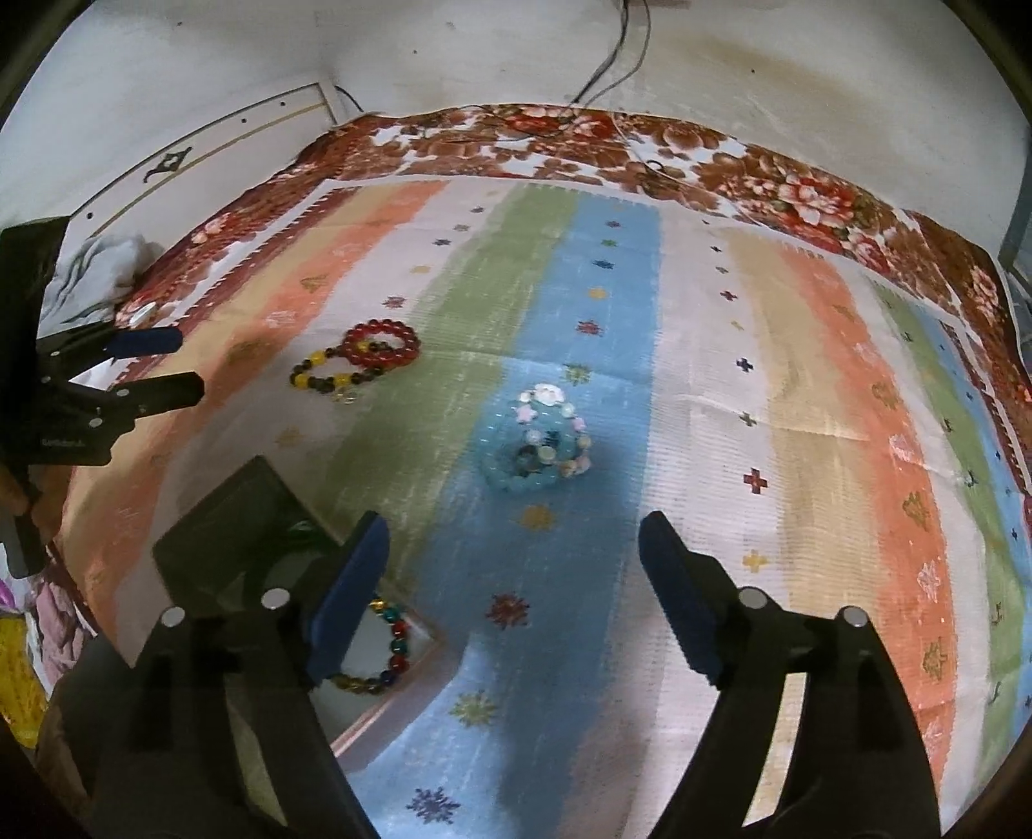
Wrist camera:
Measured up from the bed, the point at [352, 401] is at 0cm.
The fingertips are 10cm off the bed.
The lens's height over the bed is 22cm.
